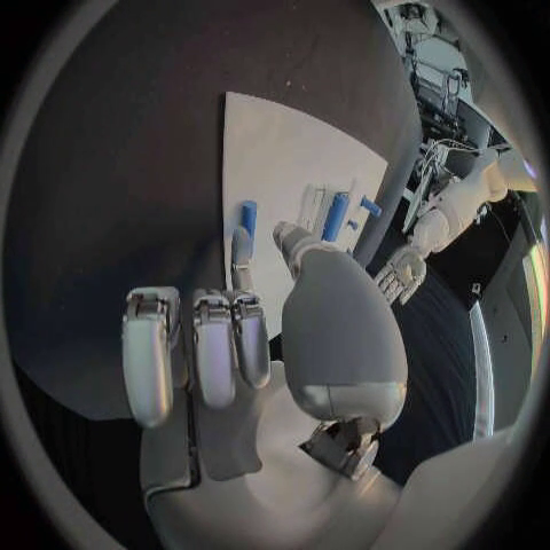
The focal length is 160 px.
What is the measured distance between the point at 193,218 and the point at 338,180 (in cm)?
21.1

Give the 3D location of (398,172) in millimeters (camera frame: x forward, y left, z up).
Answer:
(367, -418, 269)

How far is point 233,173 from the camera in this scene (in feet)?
0.402

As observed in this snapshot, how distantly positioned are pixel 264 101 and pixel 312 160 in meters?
0.086

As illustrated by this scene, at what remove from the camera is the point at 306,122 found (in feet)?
0.434

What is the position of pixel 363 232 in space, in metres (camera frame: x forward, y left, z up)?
(0.404, -0.272, 0.099)

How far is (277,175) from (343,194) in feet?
0.371

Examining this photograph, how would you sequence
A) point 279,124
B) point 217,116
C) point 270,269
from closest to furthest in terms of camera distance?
point 217,116, point 279,124, point 270,269

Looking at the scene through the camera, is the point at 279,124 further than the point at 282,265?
No

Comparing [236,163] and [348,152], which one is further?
[348,152]

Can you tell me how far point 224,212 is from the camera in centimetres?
13.7

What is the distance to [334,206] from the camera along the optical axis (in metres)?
0.203

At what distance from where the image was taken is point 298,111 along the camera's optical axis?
12.1 cm

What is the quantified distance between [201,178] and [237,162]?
3.4cm

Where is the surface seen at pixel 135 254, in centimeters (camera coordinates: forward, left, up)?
(10.4, 12.1, 1.3)

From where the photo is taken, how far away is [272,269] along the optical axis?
0.765ft

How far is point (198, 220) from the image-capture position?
0.128 metres

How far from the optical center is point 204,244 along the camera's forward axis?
145mm

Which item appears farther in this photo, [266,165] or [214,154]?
[266,165]

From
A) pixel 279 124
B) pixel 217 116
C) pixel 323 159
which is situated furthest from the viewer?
pixel 323 159

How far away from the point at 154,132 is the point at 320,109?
165 mm

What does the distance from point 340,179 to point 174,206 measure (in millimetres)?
231

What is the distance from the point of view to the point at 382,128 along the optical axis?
0.682ft
